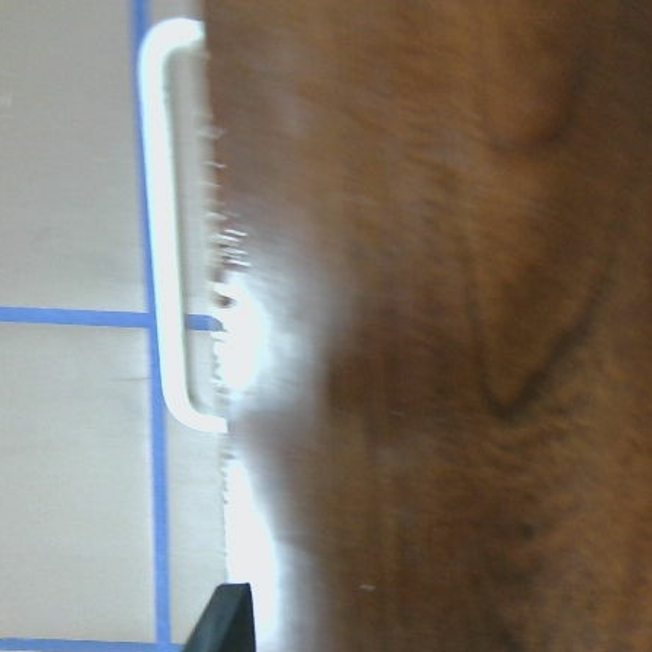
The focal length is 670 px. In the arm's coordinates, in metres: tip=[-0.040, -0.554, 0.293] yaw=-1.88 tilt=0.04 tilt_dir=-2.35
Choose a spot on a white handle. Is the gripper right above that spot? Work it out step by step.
White handle: at (173, 219)
Going straight down, the gripper lands at: (429, 479)
Error right in the picture ≈ -0.147 m
Error up in the picture ≈ 0.111 m
Picture right, in the arm's axes = (cos(yaw), sin(yaw)) = (cos(-1.88), sin(-1.88)) = (-0.304, -0.953)
Picture up, in the arm's axes = (-sin(yaw), cos(yaw)) = (0.953, -0.304)
Move = error right × picture right + error up × picture up = -0.147 × (-0.304, -0.953) + 0.111 × (0.953, -0.304) = (0.150, 0.106) m
New position = tip + move = (-0.040, -0.554) + (0.150, 0.106) = (0.110, -0.448) m
Length of the move = √(0.150² + 0.106²) = 0.184 m
Lined up (within 0.02 m)? 0.184 ≥ 0.02, so no
